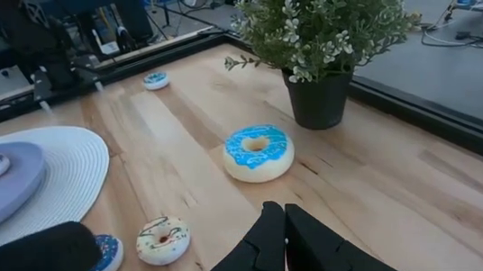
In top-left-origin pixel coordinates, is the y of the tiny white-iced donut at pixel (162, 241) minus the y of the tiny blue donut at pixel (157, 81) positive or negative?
positive
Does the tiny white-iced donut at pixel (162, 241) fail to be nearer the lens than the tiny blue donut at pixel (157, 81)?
no
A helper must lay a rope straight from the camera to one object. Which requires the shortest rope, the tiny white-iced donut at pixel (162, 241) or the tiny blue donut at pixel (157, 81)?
the tiny white-iced donut
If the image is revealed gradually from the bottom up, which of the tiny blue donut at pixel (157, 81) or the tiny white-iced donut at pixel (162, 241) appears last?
the tiny blue donut
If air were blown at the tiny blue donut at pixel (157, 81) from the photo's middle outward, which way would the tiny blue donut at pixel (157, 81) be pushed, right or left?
left
